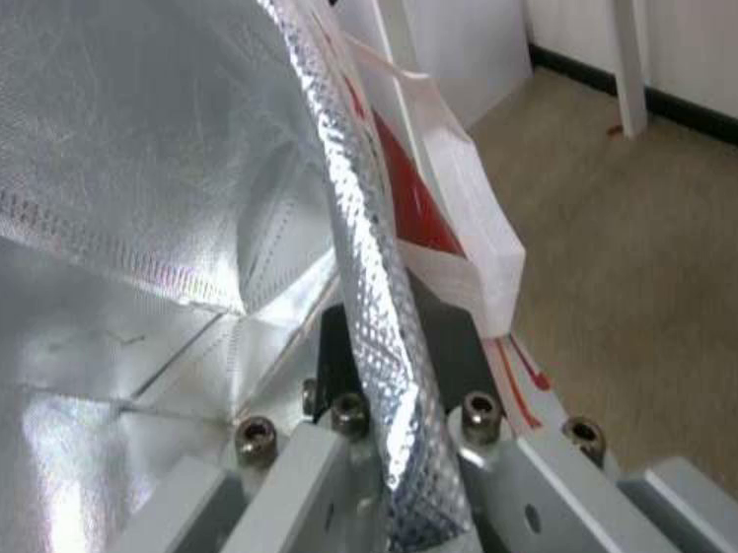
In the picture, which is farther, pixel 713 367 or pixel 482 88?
pixel 482 88

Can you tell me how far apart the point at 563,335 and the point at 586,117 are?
22.05 inches

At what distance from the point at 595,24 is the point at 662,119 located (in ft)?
0.837

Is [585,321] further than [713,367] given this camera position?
Yes

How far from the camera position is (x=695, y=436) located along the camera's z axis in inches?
30.00

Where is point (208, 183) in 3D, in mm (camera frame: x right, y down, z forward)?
(-73, -31, 213)

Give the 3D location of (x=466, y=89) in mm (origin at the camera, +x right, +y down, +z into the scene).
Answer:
(296, -433, 1491)

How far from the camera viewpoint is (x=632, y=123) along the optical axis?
1176 millimetres

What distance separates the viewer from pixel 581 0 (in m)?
1.262

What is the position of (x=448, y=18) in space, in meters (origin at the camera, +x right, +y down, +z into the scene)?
(0.225, -0.557, 1.385)

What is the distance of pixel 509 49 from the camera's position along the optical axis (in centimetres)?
149.7

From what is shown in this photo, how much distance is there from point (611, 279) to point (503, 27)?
74.4 centimetres

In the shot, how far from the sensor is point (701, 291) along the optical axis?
89.1 centimetres

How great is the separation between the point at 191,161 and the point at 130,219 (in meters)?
0.036

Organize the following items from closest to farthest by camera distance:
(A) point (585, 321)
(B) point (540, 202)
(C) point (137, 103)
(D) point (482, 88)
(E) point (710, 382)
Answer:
(C) point (137, 103) < (E) point (710, 382) < (A) point (585, 321) < (B) point (540, 202) < (D) point (482, 88)

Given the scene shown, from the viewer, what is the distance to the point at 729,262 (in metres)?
0.897

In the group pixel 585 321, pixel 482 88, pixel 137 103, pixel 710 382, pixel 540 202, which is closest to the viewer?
pixel 137 103

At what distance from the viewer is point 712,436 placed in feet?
2.464

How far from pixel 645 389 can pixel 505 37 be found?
945mm

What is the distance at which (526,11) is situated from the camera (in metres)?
1.491

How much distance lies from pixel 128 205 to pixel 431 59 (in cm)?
131.6

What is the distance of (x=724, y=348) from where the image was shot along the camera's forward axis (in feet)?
2.682

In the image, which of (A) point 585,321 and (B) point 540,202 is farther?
(B) point 540,202
